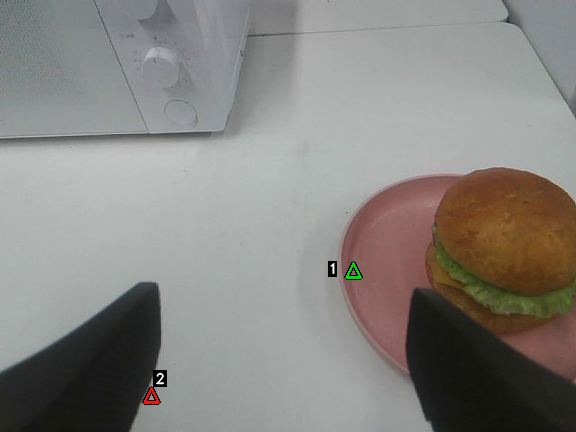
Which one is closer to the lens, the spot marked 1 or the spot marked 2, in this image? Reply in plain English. I'd say the spot marked 2.
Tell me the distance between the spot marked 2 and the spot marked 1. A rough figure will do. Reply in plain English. My estimate is 19cm.
